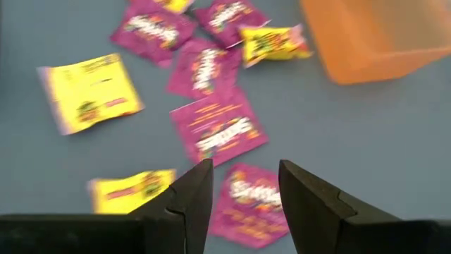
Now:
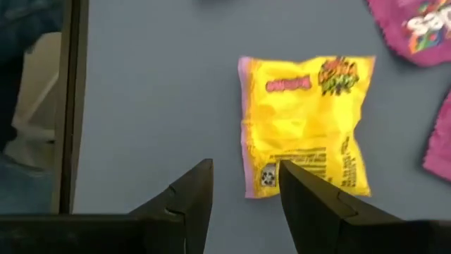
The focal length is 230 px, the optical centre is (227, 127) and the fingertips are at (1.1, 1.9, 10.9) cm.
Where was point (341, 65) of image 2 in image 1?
[152, 177]
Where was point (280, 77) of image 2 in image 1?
[115, 189]
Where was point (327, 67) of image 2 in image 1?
[144, 179]
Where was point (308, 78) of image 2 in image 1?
[133, 187]
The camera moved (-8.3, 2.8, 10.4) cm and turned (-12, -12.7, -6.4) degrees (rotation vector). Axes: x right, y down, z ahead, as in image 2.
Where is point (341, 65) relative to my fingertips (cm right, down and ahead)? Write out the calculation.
Match in image 1: (152, 177)
Lens distortion: small
Without the rotation = (152, 177) rotated by (12, 12.7, 6.4) degrees = (204, 122)
Shift in x = 204 - 341 = -137 px
Pixels from centre = 204 - 227 = -23 px
Depth = (focal length × move right - pixels from centre × move ahead) / shift = (230 × (-8.3) - (-23) × 10.4) / (-137) = (-1909 - (-239.2)) / (-137) = -1669.8 / (-137) = 12.2 cm
Right of the camera = (x - centre x) × depth / focal length = (341 - 227) × 12.2 / 230 = 6.0 cm
Down from the camera = (y - centre y) × depth / focal length = (65 - 127) × 12.2 / 230 = -3.3 cm
From the fingertips = (right, down, depth) - fingertips = (6.0, -3.3, 12.2) - (1.1, 1.9, 10.9) = (4.9, -5.2, 1.3) cm
Between the fingers? no
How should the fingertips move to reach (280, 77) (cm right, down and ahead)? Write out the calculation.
Match in image 1: (115, 189)
Lens distortion: small
Without the rotation = (115, 189) rotated by (12, 12.7, 6.4) degrees = (172, 128)
Shift in x = 172 - 280 = -108 px
Pixels from centre = 172 - 227 = -55 px
Depth = (focal length × move right - pixels from centre × move ahead) / shift = (230 × (-8.3) - (-55) × 10.4) / (-108) = (-1909 - (-572)) / (-108) = -1337 / (-108) = 12.4 cm
Right of the camera = (x - centre x) × depth / focal length = (280 - 227) × 12.4 / 230 = 2.9 cm
Down from the camera = (y - centre y) × depth / focal length = (77 - 127) × 12.4 / 230 = -2.7 cm
From the fingertips = (right, down, depth) - fingertips = (2.9, -2.7, 12.4) - (1.1, 1.9, 10.9) = (1.8, -4.6, 1.5) cm
Between the fingers? no
